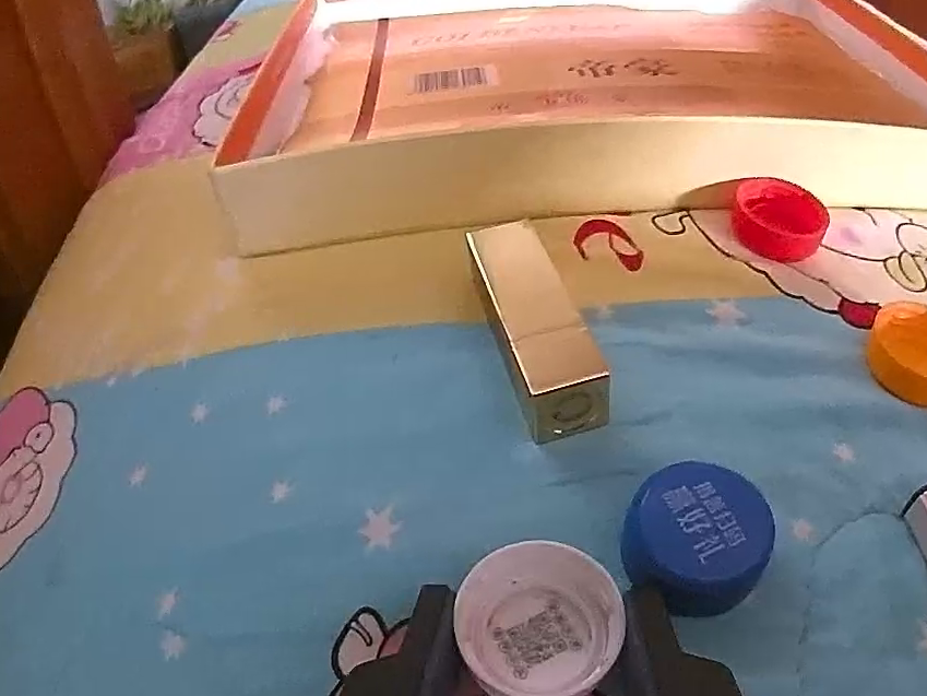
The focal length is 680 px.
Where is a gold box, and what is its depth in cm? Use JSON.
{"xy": [542, 350], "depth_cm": 14.7}
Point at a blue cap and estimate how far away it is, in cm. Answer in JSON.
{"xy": [698, 521], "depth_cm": 12.4}
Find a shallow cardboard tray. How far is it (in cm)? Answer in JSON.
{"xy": [621, 181], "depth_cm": 19.6}
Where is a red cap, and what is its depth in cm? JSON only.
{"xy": [779, 216], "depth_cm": 19.8}
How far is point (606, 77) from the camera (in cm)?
26.4
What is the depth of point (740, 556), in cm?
12.1
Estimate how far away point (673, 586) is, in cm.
12.1
